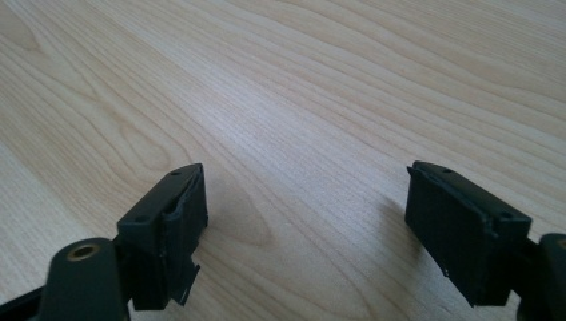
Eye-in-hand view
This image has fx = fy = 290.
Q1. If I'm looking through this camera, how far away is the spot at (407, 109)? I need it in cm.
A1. Roughly 12.9 centimetres from the viewpoint.

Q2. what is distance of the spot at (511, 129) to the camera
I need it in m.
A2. Its depth is about 0.124 metres.

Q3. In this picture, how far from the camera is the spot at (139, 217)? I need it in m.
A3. About 0.061 metres.

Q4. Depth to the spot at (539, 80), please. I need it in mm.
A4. 138 millimetres from the camera.

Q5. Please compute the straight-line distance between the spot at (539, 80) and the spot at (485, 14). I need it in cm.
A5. My estimate is 5.2 centimetres.

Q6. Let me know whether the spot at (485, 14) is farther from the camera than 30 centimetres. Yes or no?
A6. no

